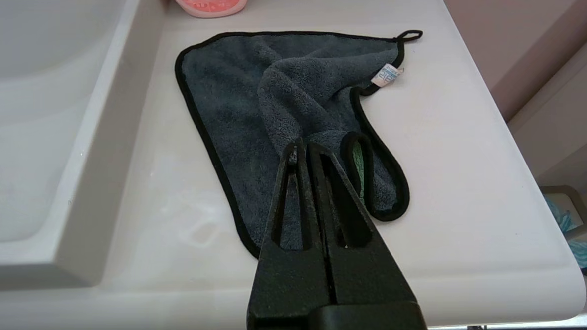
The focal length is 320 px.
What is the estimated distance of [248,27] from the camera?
15.03 inches

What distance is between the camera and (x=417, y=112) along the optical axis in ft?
1.06

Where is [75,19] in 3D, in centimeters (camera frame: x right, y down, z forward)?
(-25.2, -16.9, 35.9)

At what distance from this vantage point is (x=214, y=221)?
0.900 feet

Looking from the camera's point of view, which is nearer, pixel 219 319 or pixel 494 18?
pixel 219 319

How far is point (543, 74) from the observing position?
60.7 centimetres

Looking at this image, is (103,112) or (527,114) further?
(527,114)

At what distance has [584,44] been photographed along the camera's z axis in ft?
1.70

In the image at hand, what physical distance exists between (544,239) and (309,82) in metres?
0.24

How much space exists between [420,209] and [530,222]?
90 millimetres

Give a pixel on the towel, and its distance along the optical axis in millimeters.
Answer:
(244,91), 329 millimeters

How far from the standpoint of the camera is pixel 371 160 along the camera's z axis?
0.28 m

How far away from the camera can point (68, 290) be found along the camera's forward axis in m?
0.24

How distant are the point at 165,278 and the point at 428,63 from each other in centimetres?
33.8

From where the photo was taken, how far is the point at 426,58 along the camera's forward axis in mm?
357

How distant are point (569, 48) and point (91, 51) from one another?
0.73 metres

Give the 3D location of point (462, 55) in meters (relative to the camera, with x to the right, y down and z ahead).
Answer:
(0.189, -0.122, 0.359)

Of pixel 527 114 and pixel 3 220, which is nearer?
pixel 3 220
